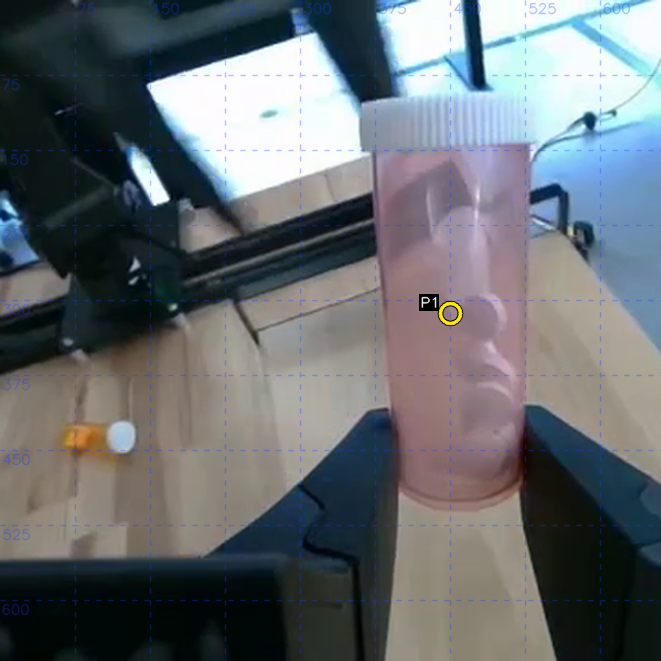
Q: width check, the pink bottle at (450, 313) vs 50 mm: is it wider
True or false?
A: False.
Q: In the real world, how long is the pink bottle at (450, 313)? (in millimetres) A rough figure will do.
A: 64 mm.
